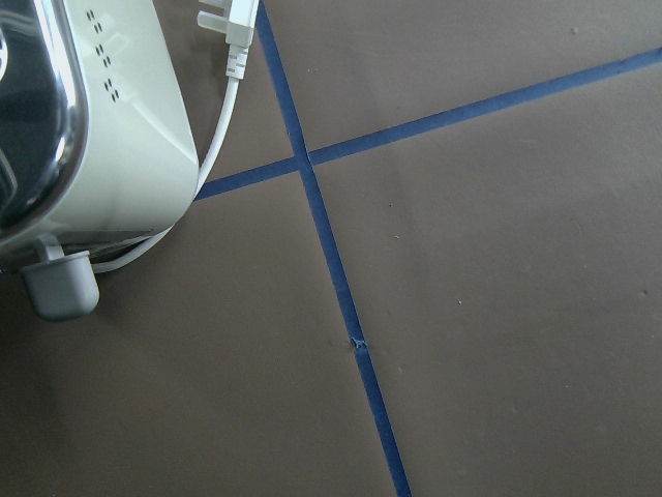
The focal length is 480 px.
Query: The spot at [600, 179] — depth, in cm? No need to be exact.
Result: 34 centimetres.
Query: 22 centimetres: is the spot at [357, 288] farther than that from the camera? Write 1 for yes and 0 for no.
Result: 1
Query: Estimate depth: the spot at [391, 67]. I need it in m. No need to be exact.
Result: 0.33 metres.
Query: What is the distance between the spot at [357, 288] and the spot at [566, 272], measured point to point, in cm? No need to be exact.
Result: 15 centimetres.
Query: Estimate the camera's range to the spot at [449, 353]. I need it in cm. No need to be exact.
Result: 34 centimetres.
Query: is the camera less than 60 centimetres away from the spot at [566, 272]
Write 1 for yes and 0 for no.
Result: 1
